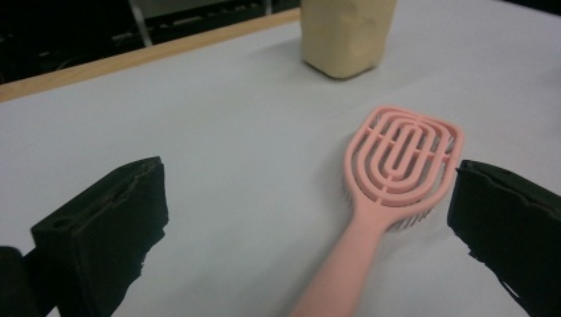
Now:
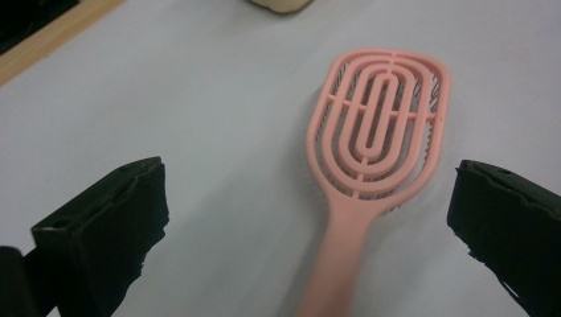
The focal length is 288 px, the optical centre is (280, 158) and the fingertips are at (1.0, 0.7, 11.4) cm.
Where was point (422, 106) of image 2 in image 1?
[440, 149]
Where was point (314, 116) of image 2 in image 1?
[352, 142]
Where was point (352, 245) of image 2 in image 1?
[369, 241]
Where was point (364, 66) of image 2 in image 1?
[396, 118]
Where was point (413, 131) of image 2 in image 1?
[431, 164]
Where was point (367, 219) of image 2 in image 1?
[385, 221]
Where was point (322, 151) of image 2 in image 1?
[356, 166]
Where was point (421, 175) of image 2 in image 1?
[435, 194]
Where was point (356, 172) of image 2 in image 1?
[382, 184]
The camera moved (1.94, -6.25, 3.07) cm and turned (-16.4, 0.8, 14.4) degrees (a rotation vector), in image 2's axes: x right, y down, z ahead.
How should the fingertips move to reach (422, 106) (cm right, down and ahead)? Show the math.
Match in image 1: (440, 149)
Lens distortion: small
With the camera's turn undone = (440, 149) rotated by (16.4, -0.8, -14.4) degrees = (428, 22)
Parallax in y = 22 - 106 = -84 px
Pixels from centre = 22 - 158 = -136 px
Depth = (focal length * move down - pixels from centre * move ahead) / parallax = (288 * (-6.25) - (-136) * 3.07) / (-84) = (-1800 - (-417.52)) / (-84) = -1382.48 / (-84) = 16.5 cm
Right of the camera = (x - centre x) * depth / focal length = (422 - 280) * 16.5 / 288 = 8.1 cm
Down from the camera = (y - centre y) * depth / focal length = (106 - 158) * 16.5 / 288 = -3.0 cm
From the fingertips = (right, down, depth) - fingertips = (8.1, -3.0, 16.5) - (1.0, 0.7, 11.4) = (7.1, -3.7, 5.1) cm
Would closing now pinch that exact spot? no
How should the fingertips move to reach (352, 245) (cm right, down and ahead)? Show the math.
Match in image 1: (369, 241)
Lens distortion: small
With the camera's turn undone = (369, 241) rotated by (16.4, -0.8, -14.4) degrees = (369, 134)
Parallax in y = 134 - 245 = -111 px
Pixels from centre = 134 - 158 = -24 px
Depth = (focal length * move down - pixels from centre * move ahead) / parallax = (288 * (-6.25) - (-24) * 3.07) / (-111) = (-1800 - (-73.68)) / (-111) = -1726.32 / (-111) = 15.6 cm
Right of the camera = (x - centre x) * depth / focal length = (352 - 280) * 15.6 / 288 = 3.9 cm
Down from the camera = (y - centre y) * depth / focal length = (245 - 158) * 15.6 / 288 = 4.7 cm
From the fingertips = (right, down, depth) - fingertips = (3.9, 4.7, 15.6) - (1.0, 0.7, 11.4) = (2.9, 4.0, 4.2) cm
Would closing now pinch that exact spot? no
